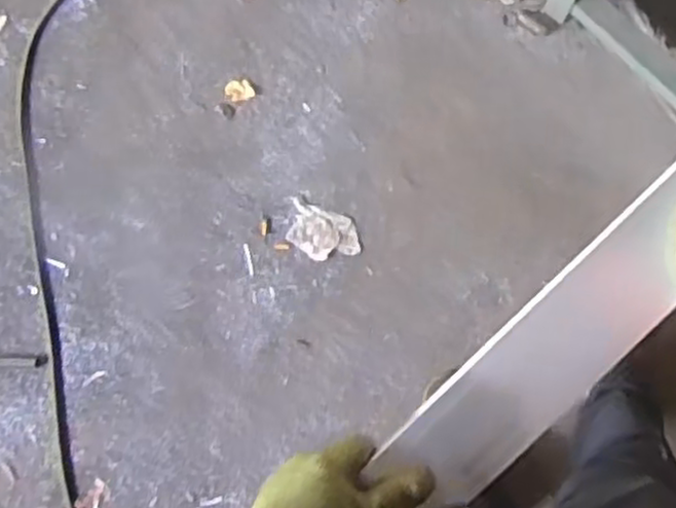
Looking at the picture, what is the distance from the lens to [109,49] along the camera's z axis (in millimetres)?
1406

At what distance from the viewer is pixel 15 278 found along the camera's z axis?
1.456 metres

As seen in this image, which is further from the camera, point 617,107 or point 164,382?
point 164,382

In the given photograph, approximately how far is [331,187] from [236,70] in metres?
0.279

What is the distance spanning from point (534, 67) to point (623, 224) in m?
0.769

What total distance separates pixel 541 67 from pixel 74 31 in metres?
0.862

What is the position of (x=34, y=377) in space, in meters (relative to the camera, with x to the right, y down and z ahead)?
(-0.541, 0.212, 1.454)

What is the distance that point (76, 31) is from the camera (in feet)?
4.611

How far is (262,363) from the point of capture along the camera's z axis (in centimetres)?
140.9

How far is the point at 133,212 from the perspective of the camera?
1439 mm

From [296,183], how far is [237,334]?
0.938 feet

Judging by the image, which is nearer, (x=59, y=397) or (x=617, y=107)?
(x=617, y=107)

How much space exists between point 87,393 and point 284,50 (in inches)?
27.87

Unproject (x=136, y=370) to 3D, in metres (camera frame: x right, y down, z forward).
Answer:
(-0.359, 0.200, 1.446)

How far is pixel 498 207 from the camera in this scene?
1358 mm

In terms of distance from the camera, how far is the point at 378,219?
1.375 meters

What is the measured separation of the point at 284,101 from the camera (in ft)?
4.564

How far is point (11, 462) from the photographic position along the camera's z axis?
1.469 m

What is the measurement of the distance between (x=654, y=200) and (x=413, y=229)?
2.501ft

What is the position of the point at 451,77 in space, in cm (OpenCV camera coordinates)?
(20.5, -31.8, 134.3)
